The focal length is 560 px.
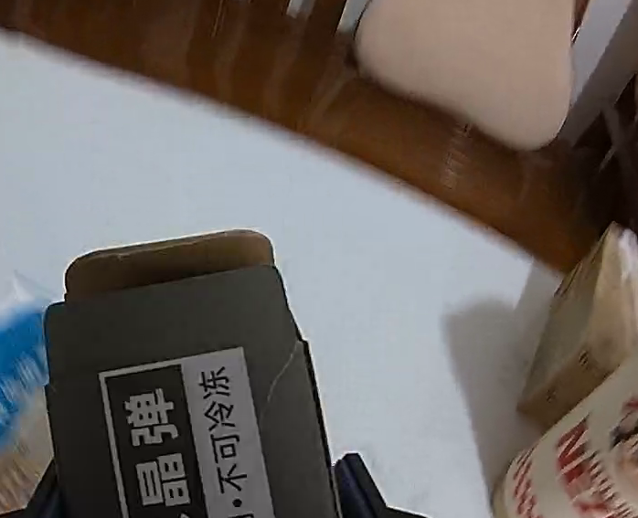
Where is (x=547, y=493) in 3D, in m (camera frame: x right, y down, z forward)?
(0.115, 0.107, 0.239)

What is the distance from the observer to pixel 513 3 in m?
0.956

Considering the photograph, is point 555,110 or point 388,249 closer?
point 388,249

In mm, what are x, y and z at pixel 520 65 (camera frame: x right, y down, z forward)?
(387, -365, 967)

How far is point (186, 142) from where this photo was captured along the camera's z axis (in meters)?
0.420

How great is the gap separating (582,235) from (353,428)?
795 mm

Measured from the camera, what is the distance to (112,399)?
9.5 centimetres

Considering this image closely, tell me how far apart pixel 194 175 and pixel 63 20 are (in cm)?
78.1

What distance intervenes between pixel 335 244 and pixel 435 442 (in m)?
0.151

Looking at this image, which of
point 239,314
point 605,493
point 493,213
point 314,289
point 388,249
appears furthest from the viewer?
point 493,213

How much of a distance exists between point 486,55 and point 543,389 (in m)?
0.815

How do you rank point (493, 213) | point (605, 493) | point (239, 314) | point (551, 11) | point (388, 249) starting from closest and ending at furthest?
point (239, 314)
point (605, 493)
point (388, 249)
point (493, 213)
point (551, 11)

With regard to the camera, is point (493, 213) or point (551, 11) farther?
point (551, 11)

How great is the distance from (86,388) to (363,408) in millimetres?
233

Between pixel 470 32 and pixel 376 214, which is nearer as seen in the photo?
pixel 376 214

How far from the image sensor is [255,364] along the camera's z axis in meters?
0.102

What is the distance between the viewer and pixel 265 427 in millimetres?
98

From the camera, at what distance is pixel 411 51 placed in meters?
0.983

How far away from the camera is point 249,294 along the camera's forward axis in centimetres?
10.6

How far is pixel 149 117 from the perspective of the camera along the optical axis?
0.428 m

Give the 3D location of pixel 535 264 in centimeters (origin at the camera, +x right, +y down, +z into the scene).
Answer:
(18.3, 0.0, 45.0)

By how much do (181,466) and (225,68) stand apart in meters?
0.923

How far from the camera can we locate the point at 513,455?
1.042 ft
